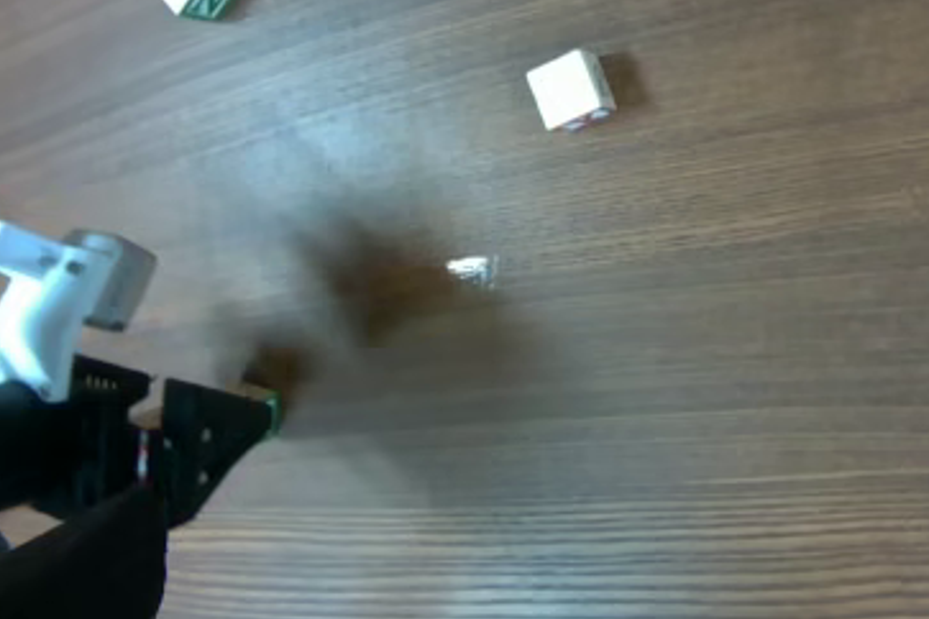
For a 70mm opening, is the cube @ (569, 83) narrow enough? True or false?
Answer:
True.
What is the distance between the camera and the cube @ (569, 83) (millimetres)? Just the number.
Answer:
404
